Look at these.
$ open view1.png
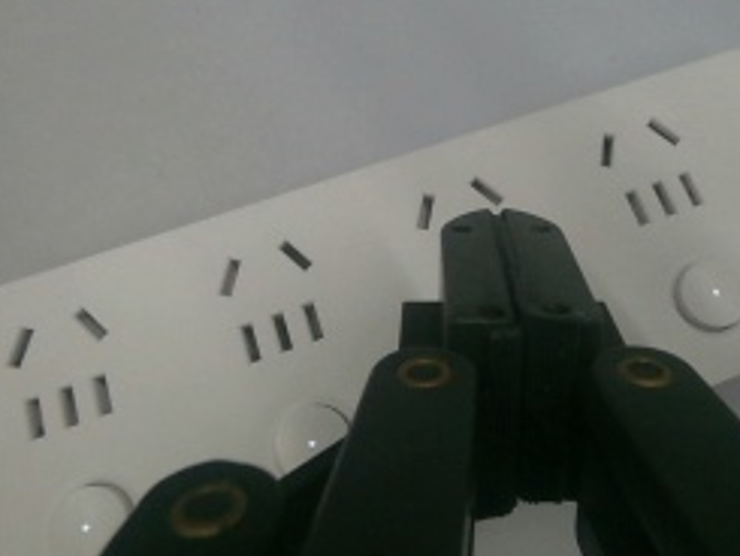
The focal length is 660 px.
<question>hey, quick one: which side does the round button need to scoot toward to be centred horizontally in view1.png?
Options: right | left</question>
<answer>left</answer>
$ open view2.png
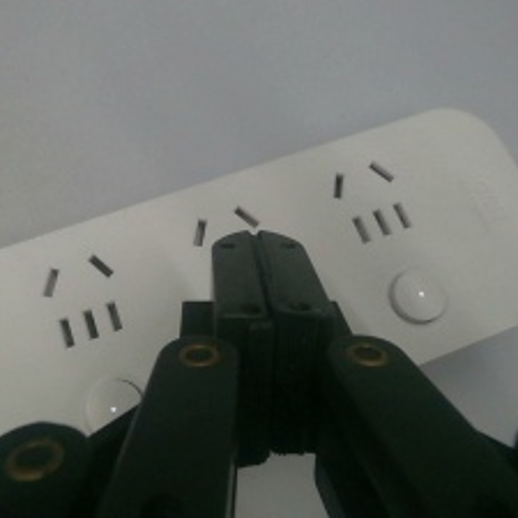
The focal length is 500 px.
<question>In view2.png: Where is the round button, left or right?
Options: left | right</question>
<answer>right</answer>
